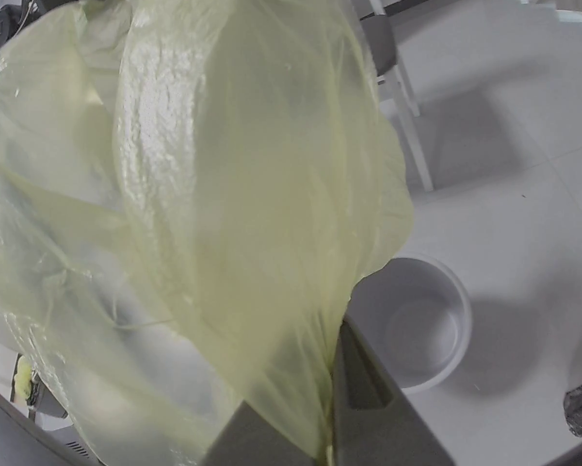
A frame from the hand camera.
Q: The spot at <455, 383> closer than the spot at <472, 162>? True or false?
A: True.
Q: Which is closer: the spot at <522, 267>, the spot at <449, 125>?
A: The spot at <522, 267>.
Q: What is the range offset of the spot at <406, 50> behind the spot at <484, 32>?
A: Roughly 301 millimetres.
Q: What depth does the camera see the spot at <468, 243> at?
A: Roughly 548 millimetres.
